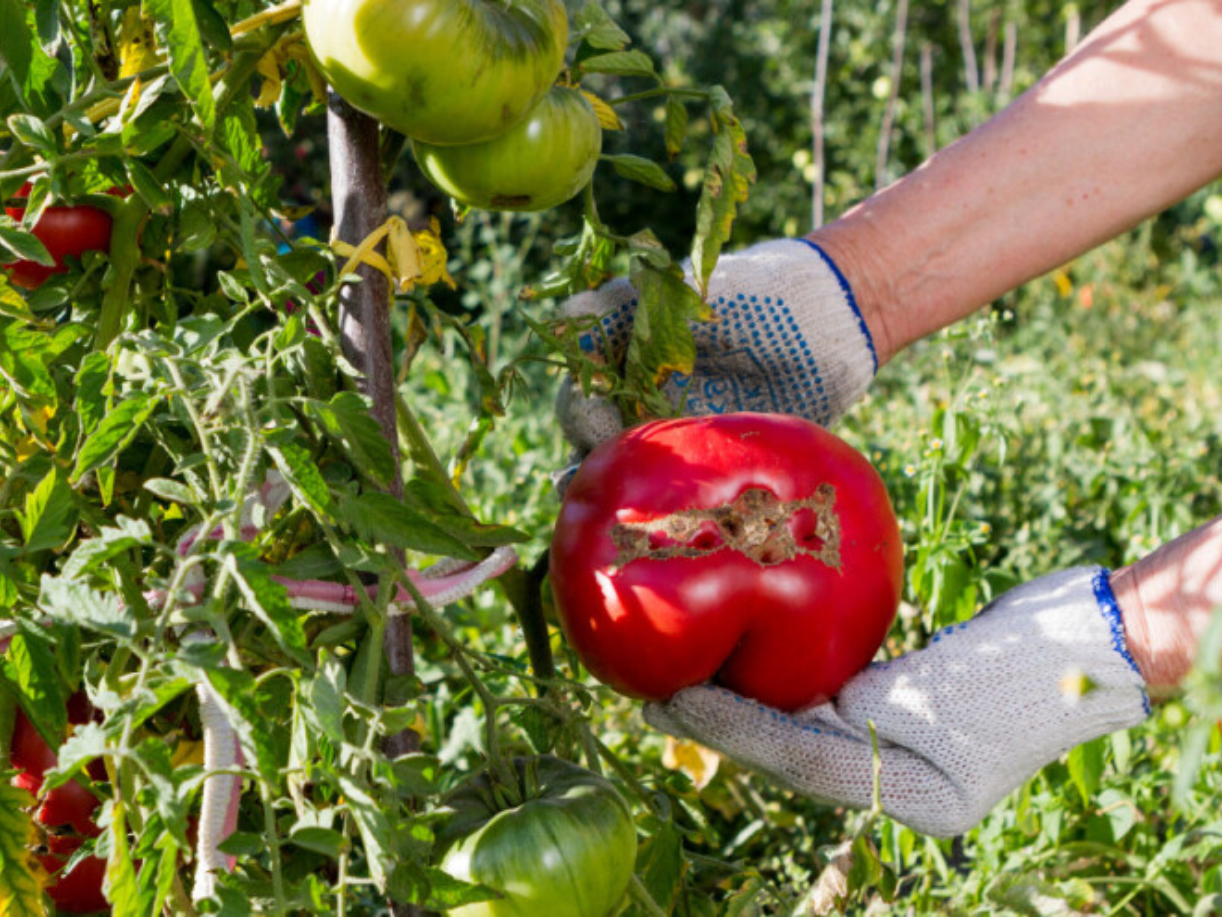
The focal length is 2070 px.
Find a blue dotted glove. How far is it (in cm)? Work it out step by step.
Position in the image: (745, 343)
Edges: (563, 388), (863, 325)
Size in pixels = sqrt((863 - 563)^2 + (388 - 325)^2) = 307 px
True size: about 13.1 cm
Depth = focal length * true size / size in pixels = 2070 * 13.1 / 307 = 88.3 cm
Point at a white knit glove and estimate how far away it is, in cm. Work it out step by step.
Position in the image: (945, 708)
Edges: (648, 723), (1134, 664)
Size in pixels = sqrt((1134 - 648)^2 + (723 - 664)^2) = 490 px
True size: about 18.4 cm
Depth = focal length * true size / size in pixels = 2070 * 18.4 / 490 = 77.7 cm
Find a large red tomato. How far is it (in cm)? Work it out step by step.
Position in the image: (728, 558)
Edges: (550, 554), (898, 562)
Size in pixels = sqrt((898 - 550)^2 + (562 - 554)^2) = 348 px
True size: about 12.4 cm
Depth = focal length * true size / size in pixels = 2070 * 12.4 / 348 = 73.8 cm
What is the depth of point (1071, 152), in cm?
92.4
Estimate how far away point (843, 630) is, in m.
0.741
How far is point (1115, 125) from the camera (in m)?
0.919
